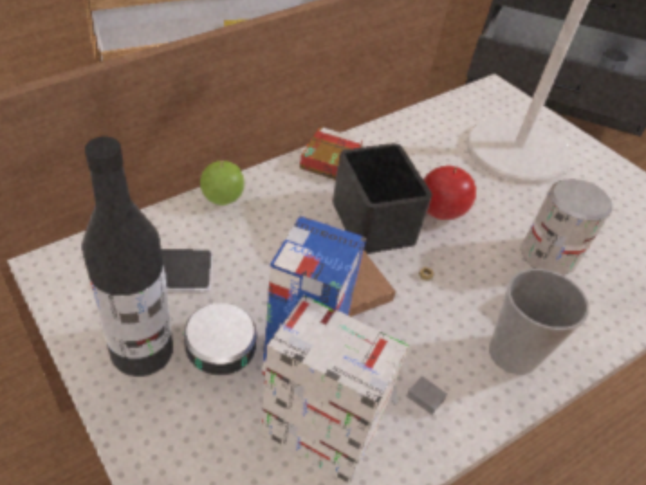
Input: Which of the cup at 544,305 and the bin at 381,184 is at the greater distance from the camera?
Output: bin
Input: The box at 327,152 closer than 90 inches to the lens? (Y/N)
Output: Y
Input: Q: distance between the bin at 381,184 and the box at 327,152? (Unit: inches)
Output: 3.8
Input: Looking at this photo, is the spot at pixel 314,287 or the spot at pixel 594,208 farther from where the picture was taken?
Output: spot at pixel 594,208
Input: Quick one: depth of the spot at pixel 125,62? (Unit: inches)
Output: 35.4
